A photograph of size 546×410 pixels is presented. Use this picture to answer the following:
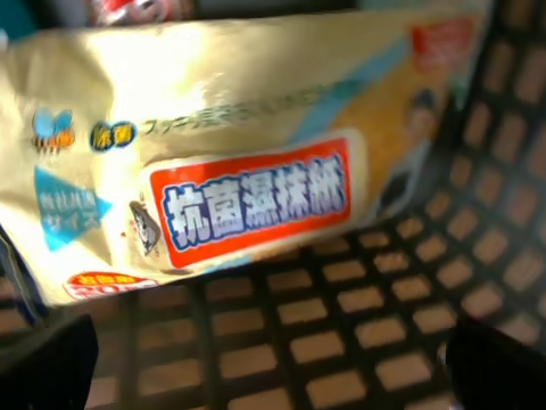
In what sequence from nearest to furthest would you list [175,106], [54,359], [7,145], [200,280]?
[54,359] < [7,145] < [175,106] < [200,280]

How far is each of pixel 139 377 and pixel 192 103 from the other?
124 millimetres

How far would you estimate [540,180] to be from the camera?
20.1cm

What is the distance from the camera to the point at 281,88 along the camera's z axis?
0.16m

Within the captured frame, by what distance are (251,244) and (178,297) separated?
2.37 inches

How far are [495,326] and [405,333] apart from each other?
52mm

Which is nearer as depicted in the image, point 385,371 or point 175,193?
point 175,193

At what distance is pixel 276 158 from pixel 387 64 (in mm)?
65

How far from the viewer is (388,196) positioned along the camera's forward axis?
196 millimetres

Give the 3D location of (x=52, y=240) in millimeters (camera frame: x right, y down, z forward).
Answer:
(-86, 14, 142)

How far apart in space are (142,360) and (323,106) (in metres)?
0.14

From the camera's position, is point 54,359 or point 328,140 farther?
point 328,140

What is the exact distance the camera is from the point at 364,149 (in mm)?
176

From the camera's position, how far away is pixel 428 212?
10.19 inches

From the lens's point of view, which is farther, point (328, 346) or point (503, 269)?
point (503, 269)

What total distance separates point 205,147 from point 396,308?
139 millimetres

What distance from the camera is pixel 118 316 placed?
18.8 cm

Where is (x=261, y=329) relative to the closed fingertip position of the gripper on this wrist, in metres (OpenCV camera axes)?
(-0.005, 0.030, 0.095)

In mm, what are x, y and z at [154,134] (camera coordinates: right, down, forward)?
(-48, -28, 149)

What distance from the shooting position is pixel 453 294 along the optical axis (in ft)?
0.72

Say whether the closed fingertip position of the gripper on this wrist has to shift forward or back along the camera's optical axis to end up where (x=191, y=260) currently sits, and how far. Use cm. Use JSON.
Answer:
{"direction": "forward", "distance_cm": 6.7}

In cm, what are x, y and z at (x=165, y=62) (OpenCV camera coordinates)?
(-4.3, -5.7, 14.6)

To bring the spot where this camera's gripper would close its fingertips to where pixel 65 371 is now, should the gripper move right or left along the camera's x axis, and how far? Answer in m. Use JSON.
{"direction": "left", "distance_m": 0.045}

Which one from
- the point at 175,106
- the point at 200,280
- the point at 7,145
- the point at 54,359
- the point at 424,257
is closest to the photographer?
the point at 54,359

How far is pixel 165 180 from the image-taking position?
0.15m

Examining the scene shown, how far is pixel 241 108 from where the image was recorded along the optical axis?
0.15 m

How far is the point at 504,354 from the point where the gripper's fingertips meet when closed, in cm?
5.3
